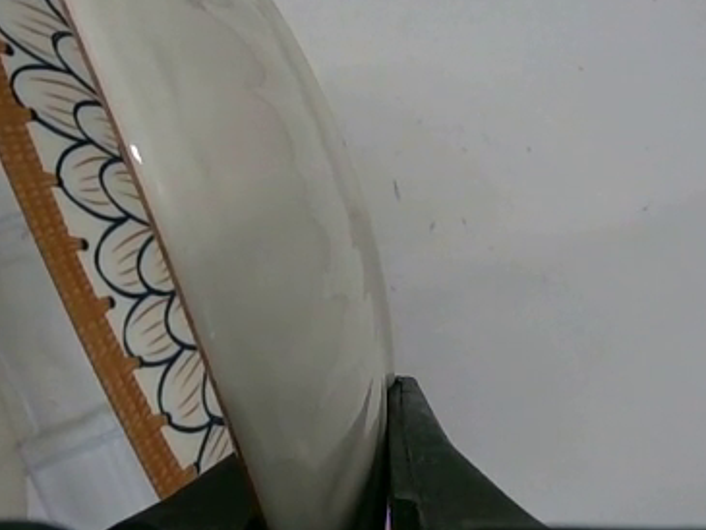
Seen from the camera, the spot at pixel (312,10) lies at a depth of 16.9 in.
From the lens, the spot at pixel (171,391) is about 8.1 in away.
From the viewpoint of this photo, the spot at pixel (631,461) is 16.9 in away.
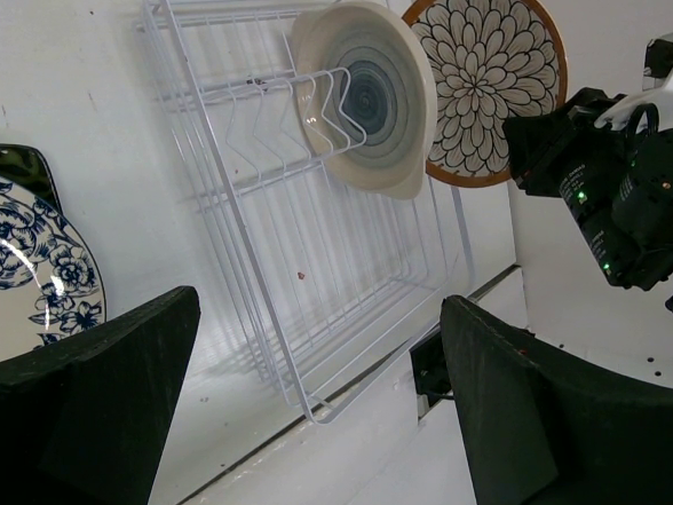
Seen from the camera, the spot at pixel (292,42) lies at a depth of 20.5 in.
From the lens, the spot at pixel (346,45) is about 17.4 in away.
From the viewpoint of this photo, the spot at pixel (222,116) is 18.1 in away.
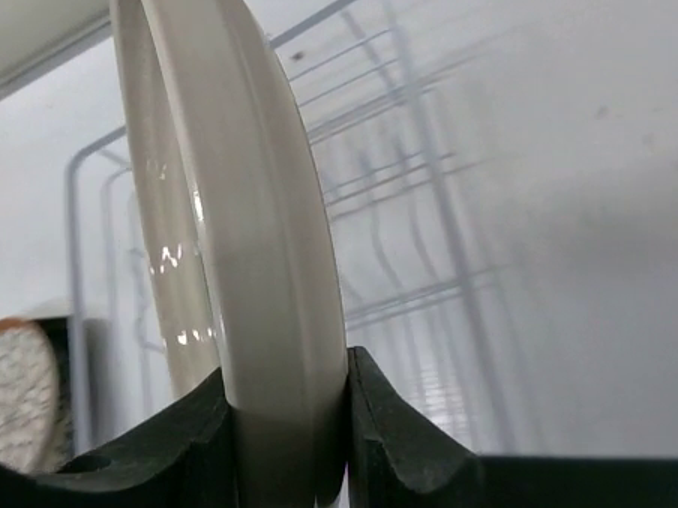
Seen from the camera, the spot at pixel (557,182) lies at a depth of 16.4 in.
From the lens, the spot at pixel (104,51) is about 28.2 in away.
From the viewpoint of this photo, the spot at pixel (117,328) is 23.3 in away.
